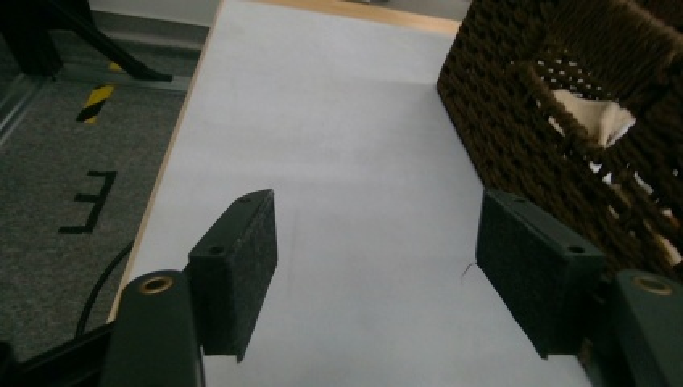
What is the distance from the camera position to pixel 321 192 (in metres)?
0.210

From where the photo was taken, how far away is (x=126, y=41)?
1.318 m

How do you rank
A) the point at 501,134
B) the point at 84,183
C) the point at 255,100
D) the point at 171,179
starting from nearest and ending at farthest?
the point at 171,179
the point at 501,134
the point at 255,100
the point at 84,183

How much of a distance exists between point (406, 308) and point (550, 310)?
105 millimetres

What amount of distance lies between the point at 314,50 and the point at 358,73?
0.156 ft

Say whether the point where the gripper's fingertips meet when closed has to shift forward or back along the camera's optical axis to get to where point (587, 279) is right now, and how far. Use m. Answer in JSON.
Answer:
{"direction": "back", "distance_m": 0.045}

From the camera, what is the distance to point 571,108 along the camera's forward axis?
0.295 metres

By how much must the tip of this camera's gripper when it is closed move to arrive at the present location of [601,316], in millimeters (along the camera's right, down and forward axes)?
(40, 16, -48)

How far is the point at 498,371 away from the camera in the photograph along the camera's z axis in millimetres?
159

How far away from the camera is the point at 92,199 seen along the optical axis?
0.877 m

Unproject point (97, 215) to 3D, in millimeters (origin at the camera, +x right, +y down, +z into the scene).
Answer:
(-600, 53, 852)

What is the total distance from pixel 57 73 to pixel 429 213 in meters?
1.392

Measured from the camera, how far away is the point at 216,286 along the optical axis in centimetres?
6.9

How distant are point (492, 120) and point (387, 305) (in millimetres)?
145

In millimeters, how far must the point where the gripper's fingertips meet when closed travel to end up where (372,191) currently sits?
107

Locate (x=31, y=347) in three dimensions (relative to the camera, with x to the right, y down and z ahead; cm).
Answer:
(-58.4, 28.9, 65.4)

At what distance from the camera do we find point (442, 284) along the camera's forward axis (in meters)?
0.184

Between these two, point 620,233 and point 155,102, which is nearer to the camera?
point 620,233

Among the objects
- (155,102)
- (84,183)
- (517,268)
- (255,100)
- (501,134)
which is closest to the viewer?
(517,268)

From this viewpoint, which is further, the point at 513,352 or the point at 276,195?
the point at 276,195

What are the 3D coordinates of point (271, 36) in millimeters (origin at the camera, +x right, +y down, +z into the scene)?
(-65, -145, 322)

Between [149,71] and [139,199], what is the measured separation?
51.6 cm

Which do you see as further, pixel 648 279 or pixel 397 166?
pixel 397 166

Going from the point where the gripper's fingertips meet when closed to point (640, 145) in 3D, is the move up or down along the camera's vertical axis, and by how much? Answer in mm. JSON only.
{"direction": "up", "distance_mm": 27}

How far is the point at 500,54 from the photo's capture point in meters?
0.230

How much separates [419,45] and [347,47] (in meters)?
0.084

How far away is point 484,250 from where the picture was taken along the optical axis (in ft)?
0.335
